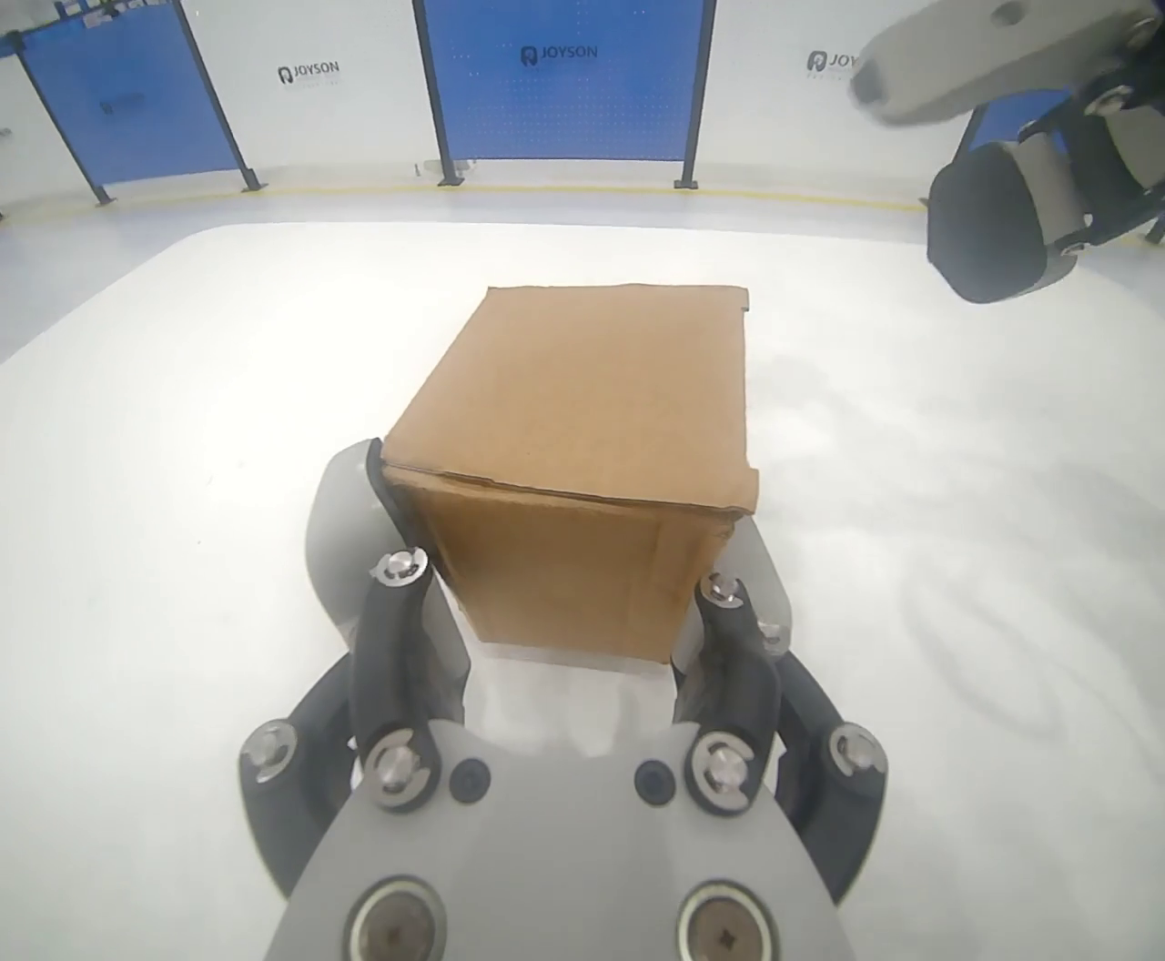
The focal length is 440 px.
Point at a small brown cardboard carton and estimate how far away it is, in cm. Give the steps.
Position in the image: (568, 459)
Opposite edges: (387, 479), (753, 471)
Size in the image = √((753 - 387)² + (479 - 471)²) = 366 px
Real size ≈ 7.7 cm
Depth = focal length · real size / size in the image = 440 · 7.7 / 366 = 9.3 cm
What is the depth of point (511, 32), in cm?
212.9
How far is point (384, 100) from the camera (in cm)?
244.0
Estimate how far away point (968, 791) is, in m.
0.129
